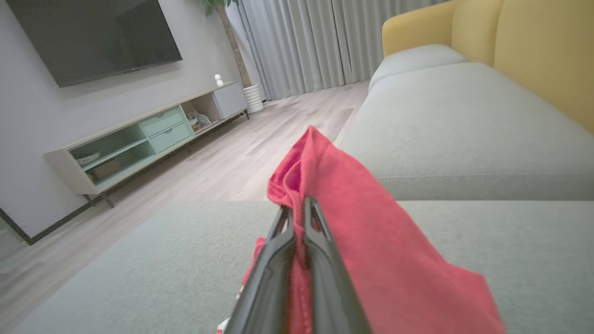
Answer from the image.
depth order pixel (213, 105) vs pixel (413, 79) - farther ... pixel (213, 105)
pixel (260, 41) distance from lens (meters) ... 3.50
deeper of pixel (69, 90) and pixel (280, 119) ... pixel (280, 119)
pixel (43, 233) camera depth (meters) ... 1.55
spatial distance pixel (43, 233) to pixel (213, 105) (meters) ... 1.84
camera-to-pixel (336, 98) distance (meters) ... 2.75
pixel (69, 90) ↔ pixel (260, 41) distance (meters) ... 2.65
